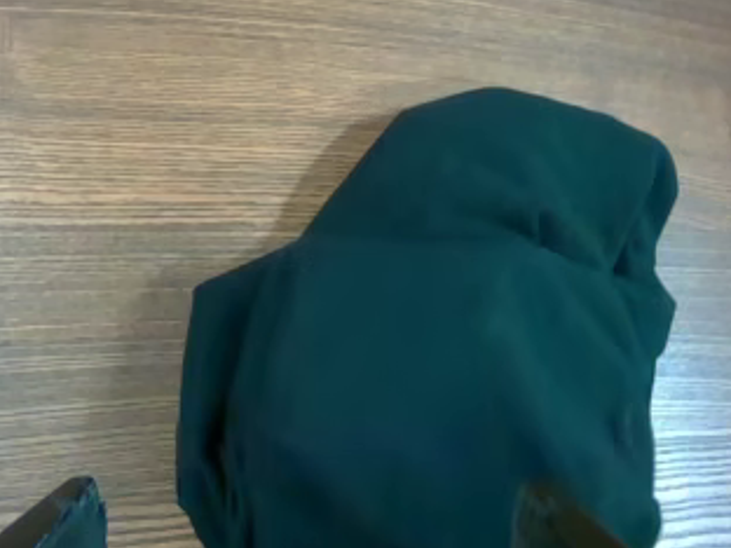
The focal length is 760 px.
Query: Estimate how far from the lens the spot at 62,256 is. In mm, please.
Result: 329 millimeters.
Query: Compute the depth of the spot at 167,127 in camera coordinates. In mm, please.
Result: 361 millimeters.
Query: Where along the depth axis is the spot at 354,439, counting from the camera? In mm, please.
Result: 287 millimeters.
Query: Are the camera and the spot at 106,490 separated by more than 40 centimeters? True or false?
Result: False.
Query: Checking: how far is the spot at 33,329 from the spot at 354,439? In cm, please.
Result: 14.6 centimeters.
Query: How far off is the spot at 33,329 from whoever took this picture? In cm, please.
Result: 31.8 centimeters.
